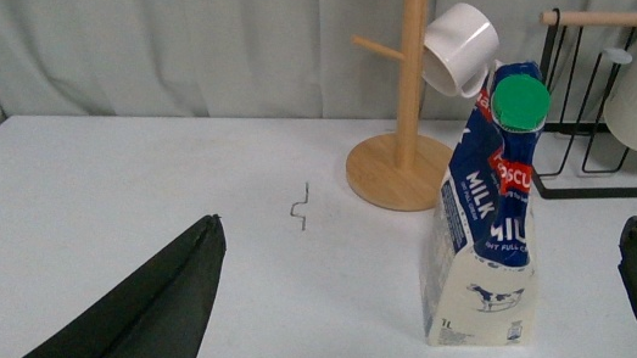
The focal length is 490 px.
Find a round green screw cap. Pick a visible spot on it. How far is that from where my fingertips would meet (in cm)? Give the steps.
Where the fingertips would meet: pixel (412, 220), depth ~ 10.2 cm
Round green screw cap: pixel (521, 98), depth ~ 26.7 cm
Ahead = object depth - fingertip depth = 26.7 - 10.2 = 16.5 cm
Right of the fingertips ~ 7.5 cm
Down from the fingertips ~ -3.2 cm
Total distance = sqrt(ahead**2 + right**2 + down**2) = sqrt(16.5**2 + 7.5**2 + (-3.2)**2) = 18.4 cm
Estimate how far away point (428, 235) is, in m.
0.455
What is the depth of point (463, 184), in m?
0.341
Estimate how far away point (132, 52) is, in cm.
55.2
